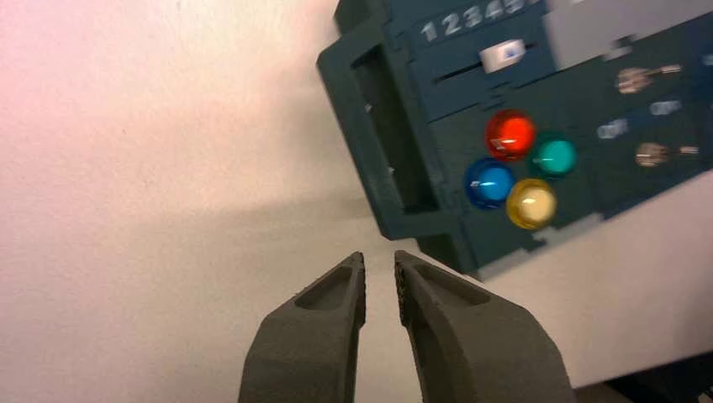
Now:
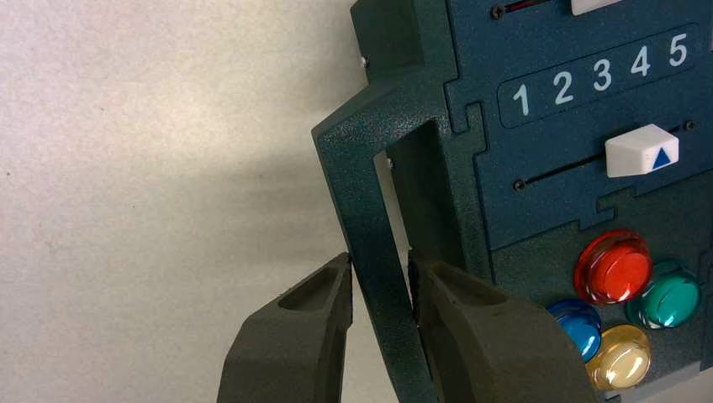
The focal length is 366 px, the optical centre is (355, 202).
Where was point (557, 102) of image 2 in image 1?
[449, 32]
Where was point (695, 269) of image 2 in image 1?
[569, 139]
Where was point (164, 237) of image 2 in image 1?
[220, 173]
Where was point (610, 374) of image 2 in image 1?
[527, 211]
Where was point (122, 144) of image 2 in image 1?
[194, 109]
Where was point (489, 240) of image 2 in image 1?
[425, 115]
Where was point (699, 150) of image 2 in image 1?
[546, 60]
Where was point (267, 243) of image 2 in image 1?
[290, 175]
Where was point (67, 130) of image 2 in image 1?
[161, 102]
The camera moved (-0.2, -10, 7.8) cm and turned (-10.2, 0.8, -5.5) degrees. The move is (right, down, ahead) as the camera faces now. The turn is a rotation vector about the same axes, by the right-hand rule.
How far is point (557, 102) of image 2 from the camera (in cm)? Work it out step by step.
Same point in image 1: (449, 32)
Lens distortion: small
With the camera's turn undone = (449, 32) rotated by (10.2, -0.8, 5.5) degrees = (474, -43)
Disparity in y = -43 - 102 = -145 px
Pixels from centre = -43 - 202 = -245 px
Depth = (focal length * move down - pixels from centre * move ahead) / disparity = (366 * (-10) - (-245) * 7.8) / (-145) = (-3660 - (-1911)) / (-145) = -1749 / (-145) = 12.1 cm
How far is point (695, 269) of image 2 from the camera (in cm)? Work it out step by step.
Same point in image 1: (569, 139)
Lens distortion: small
With the camera's turn undone = (569, 139) rotated by (10.2, -0.8, 5.5) degrees = (580, 92)
Disparity in y = 92 - 269 = -177 px
Pixels from centre = 92 - 202 = -110 px
Depth = (focal length * move down - pixels from centre * move ahead) / disparity = (366 * (-10) - (-110) * 7.8) / (-177) = (-3660 - (-858)) / (-177) = -2802 / (-177) = 15.8 cm
